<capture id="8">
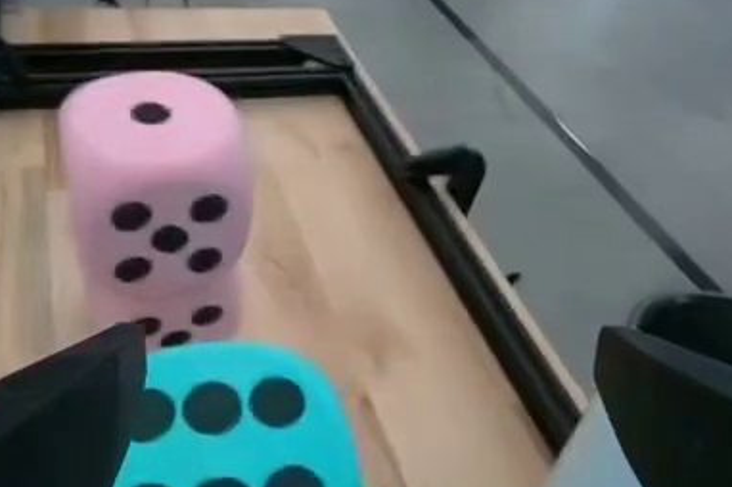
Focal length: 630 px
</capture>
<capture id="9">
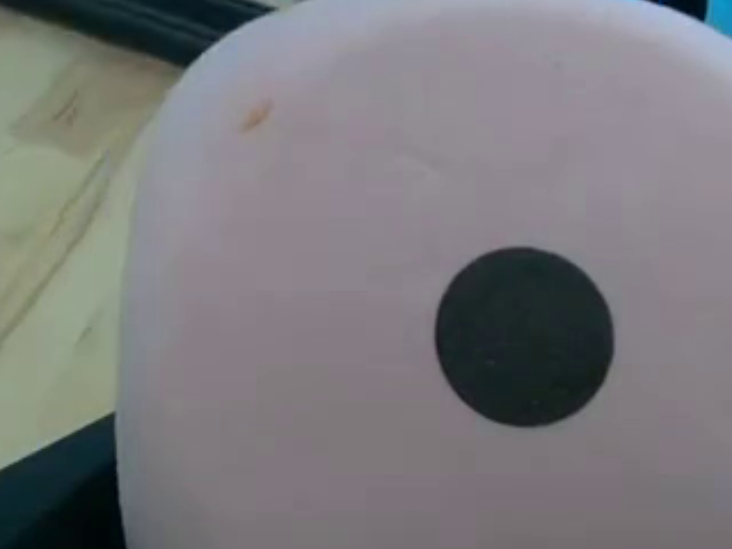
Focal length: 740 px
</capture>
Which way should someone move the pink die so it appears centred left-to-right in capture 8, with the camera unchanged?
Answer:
right
